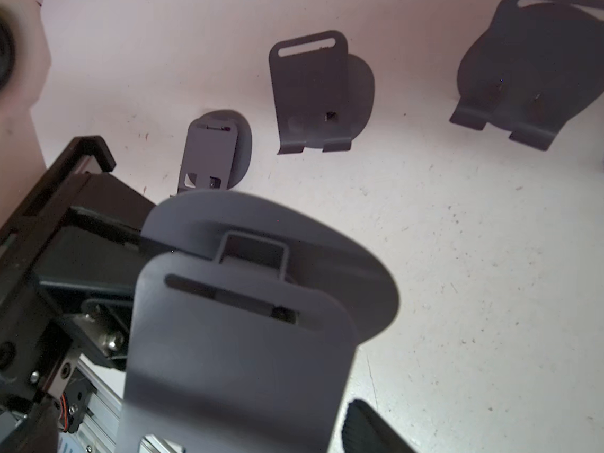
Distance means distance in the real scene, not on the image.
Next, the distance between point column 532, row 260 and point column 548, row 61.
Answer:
12.7 cm
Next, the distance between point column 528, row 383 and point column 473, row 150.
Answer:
16.2 cm
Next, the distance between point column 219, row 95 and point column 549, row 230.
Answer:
30.5 cm
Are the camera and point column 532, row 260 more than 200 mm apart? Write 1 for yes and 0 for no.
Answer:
1
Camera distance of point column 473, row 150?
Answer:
32.3 cm
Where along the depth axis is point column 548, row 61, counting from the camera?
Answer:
25.7 cm
